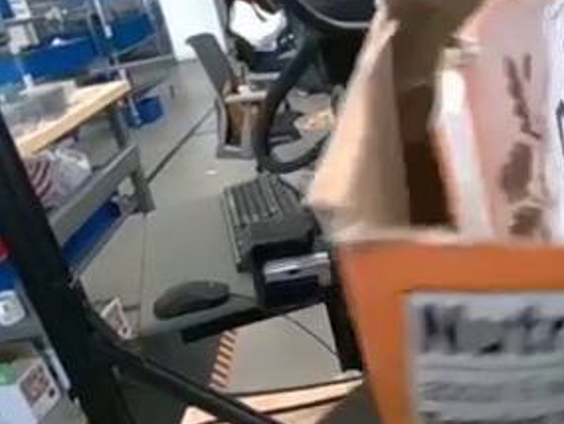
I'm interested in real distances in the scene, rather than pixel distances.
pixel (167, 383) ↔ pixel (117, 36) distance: 4.96 meters
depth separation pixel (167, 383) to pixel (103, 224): 2.69 meters
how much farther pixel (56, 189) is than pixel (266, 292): 2.64 meters
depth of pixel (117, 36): 5.33 meters
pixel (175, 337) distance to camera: 1.08 meters
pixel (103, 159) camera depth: 3.63 meters
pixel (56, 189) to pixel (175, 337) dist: 2.07 meters
